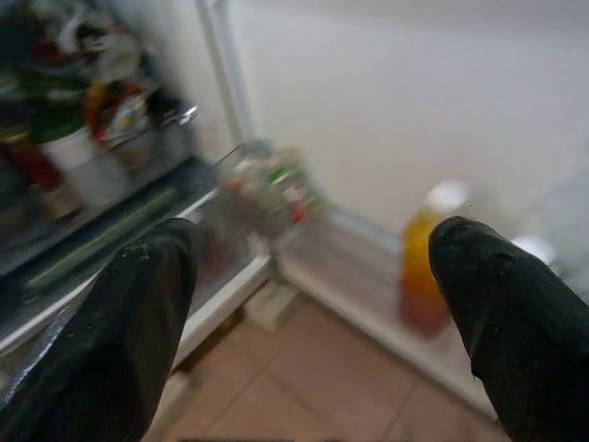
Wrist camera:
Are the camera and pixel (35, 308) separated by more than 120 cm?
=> no
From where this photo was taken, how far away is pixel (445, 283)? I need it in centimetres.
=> 9.4 cm
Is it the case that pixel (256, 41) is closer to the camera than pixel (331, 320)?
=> yes
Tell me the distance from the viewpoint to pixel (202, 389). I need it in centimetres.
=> 86.8 cm
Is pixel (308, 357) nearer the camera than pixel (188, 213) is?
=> no
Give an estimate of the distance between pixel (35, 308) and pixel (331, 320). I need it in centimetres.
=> 61.6 cm
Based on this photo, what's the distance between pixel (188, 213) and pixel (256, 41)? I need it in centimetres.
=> 35.2 cm
